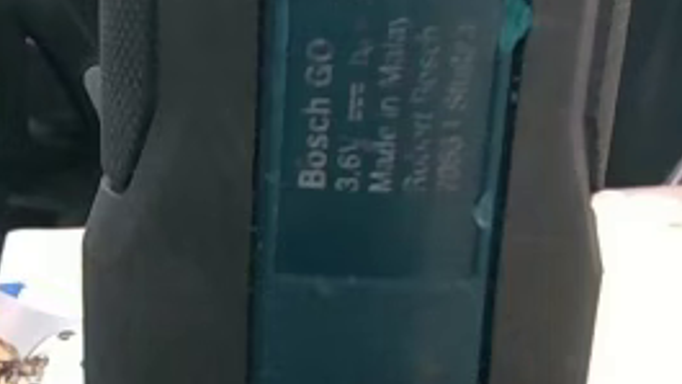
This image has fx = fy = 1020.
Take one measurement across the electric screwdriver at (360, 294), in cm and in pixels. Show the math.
True size: about 3.5 cm
Edge pixels: (87, 286), (596, 301)
Size in pixels = sqrt((596 - 87)^2 + (301 - 286)^2) = 509 px
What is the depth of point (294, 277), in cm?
6.3
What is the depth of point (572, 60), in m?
0.06
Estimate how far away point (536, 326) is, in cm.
6.6
